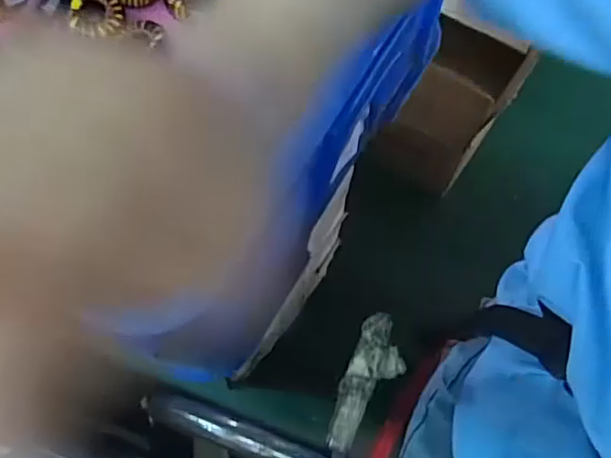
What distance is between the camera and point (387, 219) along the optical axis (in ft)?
3.495

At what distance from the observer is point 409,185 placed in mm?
1052

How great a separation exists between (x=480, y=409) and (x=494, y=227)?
0.770m

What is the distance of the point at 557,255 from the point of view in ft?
1.013

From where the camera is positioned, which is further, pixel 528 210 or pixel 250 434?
pixel 528 210

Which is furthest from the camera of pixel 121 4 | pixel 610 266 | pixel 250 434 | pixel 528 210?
pixel 528 210

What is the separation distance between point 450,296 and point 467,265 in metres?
0.065

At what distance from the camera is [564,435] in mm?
313

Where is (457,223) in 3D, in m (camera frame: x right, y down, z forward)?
(0.273, -0.007, 1.069)

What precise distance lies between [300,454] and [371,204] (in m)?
0.836

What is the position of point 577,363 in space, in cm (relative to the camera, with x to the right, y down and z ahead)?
(13.5, 6.7, 29.0)

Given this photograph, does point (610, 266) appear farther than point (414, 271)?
No

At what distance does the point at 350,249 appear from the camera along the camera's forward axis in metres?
1.058

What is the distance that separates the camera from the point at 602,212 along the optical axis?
0.949 ft

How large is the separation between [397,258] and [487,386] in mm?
737

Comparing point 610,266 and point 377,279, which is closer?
point 610,266

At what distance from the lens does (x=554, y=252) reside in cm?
31.2

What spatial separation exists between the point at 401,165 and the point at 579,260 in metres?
0.745

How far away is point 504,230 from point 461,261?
93 millimetres

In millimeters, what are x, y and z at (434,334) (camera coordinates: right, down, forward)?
(234, 193, 1060)

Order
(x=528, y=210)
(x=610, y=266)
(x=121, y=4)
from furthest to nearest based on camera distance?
(x=528, y=210) > (x=121, y=4) > (x=610, y=266)

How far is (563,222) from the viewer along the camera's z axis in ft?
1.028

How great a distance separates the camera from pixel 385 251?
1.071m
